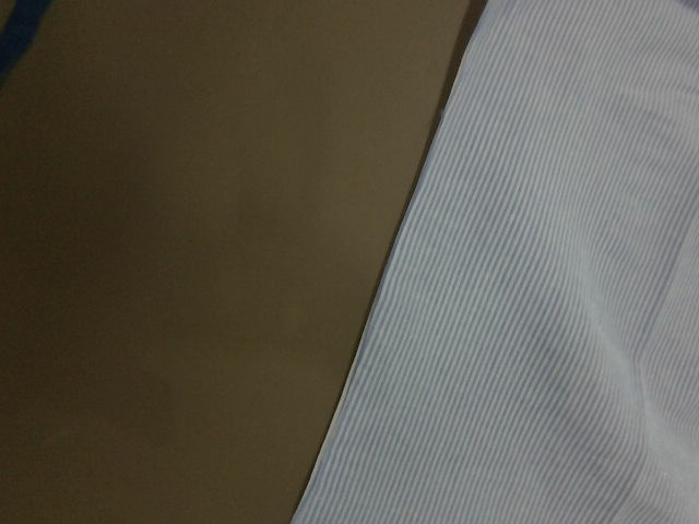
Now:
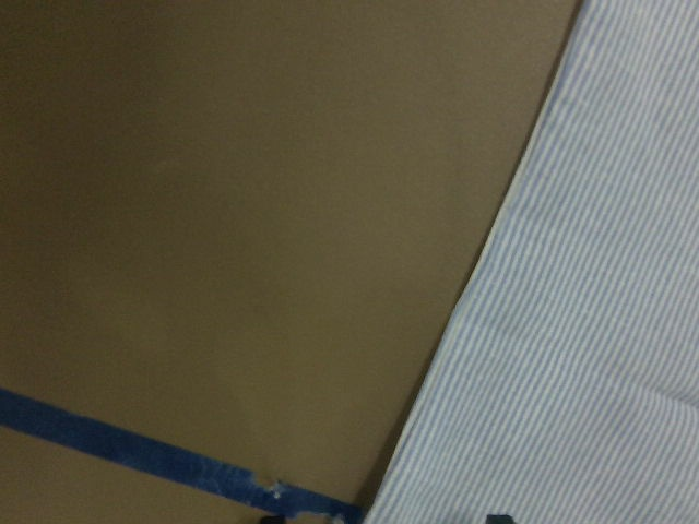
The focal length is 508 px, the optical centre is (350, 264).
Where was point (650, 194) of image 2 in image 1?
[434, 425]
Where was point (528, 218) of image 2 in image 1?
[342, 452]
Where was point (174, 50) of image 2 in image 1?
[66, 358]
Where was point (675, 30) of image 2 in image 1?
[443, 308]
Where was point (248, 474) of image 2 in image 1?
out of view
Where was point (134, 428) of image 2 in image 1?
out of view
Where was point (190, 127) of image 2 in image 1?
[78, 412]
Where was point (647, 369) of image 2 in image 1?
out of view
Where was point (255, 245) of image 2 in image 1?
[129, 495]
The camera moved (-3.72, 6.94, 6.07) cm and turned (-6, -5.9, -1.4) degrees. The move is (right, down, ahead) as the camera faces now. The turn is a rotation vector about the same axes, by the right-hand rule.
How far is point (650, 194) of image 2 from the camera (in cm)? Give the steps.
Match in image 1: (434, 425)
Lens distortion: small
Corrected for the turn = (434, 425) rotated by (6, 5.9, 1.4) degrees = (482, 374)
Shift in y = 374 - 194 = 180 px
Pixels from centre = 374 - 264 = 110 px
Depth = (focal length * move down - pixels from centre * move ahead) / shift = (508 * 6.94 - 110 * 6.07) / 180 = (3525.52 - 667.7) / 180 = 2857.82 / 180 = 15.9 cm
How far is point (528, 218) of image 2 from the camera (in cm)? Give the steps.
Match in image 1: (342, 452)
Lens distortion: small
Corrected for the turn = (342, 452) rotated by (6, 5.9, 1.4) degrees = (390, 394)
Shift in y = 394 - 218 = 176 px
Pixels from centre = 394 - 264 = 130 px
Depth = (focal length * move down - pixels from centre * move ahead) / shift = (508 * 6.94 - 130 * 6.07) / 176 = (3525.52 - 789.1) / 176 = 2736.42 / 176 = 15.5 cm
